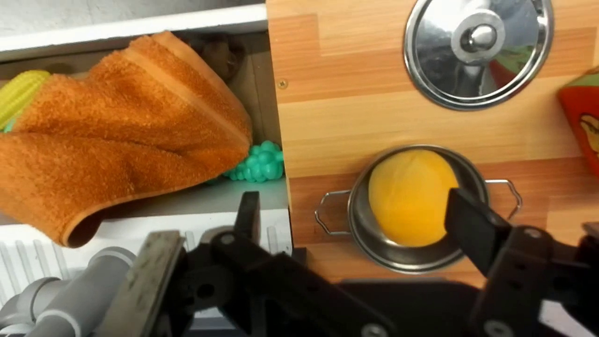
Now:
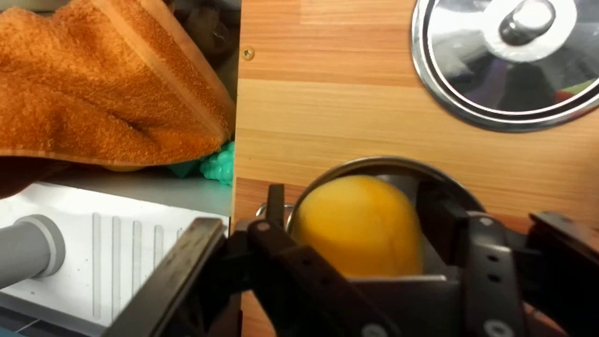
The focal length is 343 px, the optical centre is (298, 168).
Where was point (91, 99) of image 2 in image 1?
[136, 140]
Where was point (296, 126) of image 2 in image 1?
[329, 132]
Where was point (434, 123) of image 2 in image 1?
[428, 112]
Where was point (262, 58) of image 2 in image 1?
[294, 86]
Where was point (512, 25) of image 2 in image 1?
[470, 41]
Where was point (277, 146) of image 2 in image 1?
[317, 149]
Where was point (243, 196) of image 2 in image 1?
[296, 191]
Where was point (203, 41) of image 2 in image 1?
[218, 70]
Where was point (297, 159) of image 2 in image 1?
[334, 155]
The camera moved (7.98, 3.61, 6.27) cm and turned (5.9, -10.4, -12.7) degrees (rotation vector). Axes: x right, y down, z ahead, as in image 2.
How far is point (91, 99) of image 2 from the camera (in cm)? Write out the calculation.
In image 1: (136, 140)
Lens distortion: small
Without the rotation = (136, 140) rotated by (-5.9, 10.4, 12.7) degrees = (213, 150)
Disparity in x = 213 − 91 = 122 px
Pixels from centre = 213 − 298 = -85 px
Depth = (focal length × move right − pixels from centre × move ahead) / disparity = (343 × 7.98 − (-85) × 6.27) / 122 = (2737.14 − (-532.95)) / 122 = 3270.09 / 122 = 26.8 cm
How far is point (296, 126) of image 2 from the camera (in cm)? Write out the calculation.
In image 1: (329, 132)
Lens distortion: small
Without the rotation = (329, 132) rotated by (-5.9, 10.4, 12.7) degrees = (396, 182)
Disparity in x = 396 − 296 = 100 px
Pixels from centre = 396 − 298 = 98 px
Depth = (focal length × move right − pixels from centre × move ahead) / disparity = (343 × 7.98 − 98 × 6.27) / 100 = (2737.14 − 614.46) / 100 = 2122.68 / 100 = 21.2 cm
